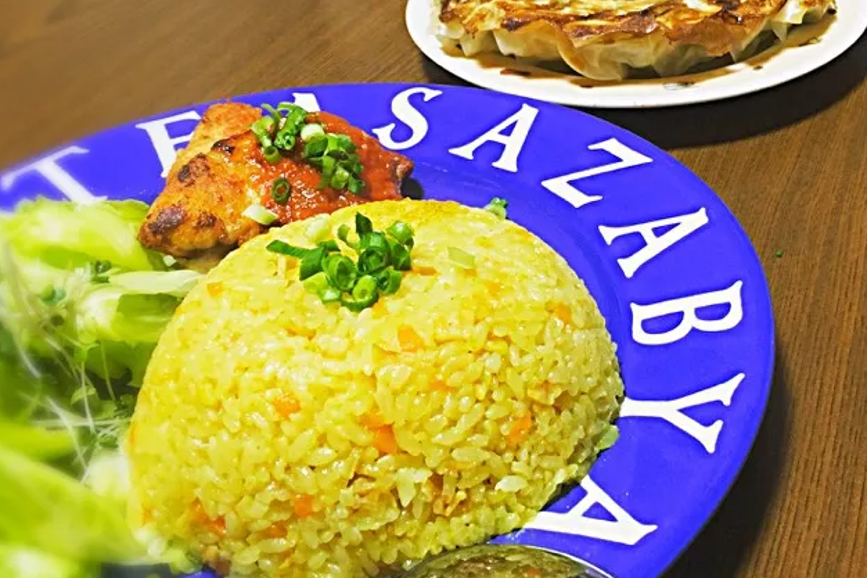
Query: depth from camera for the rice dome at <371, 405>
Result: 12.5 inches
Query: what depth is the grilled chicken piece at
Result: 15.3 inches
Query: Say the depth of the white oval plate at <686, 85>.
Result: 18.3 inches
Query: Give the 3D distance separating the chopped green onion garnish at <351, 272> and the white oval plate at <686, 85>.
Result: 7.1 inches
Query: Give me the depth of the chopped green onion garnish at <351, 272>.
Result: 13.1 inches
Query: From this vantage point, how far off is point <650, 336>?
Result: 14.1 inches
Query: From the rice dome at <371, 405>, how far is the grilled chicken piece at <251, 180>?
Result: 4.3 inches
